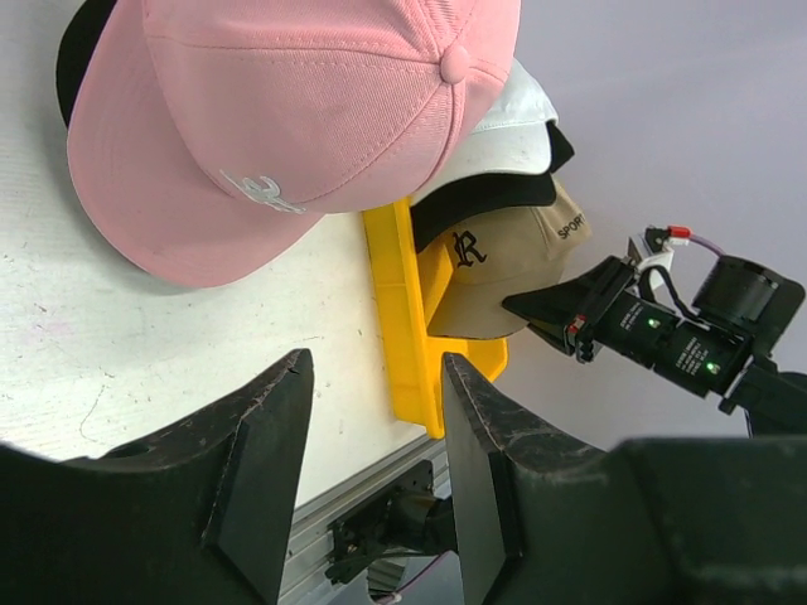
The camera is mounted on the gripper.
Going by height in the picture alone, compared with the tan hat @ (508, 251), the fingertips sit lower.
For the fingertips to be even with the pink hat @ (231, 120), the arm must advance 4.7 inches.
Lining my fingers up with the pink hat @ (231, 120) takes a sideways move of 2.6 inches to the left.
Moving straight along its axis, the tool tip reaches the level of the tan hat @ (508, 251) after 12.0 inches.
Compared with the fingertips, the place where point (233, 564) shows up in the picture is lower.
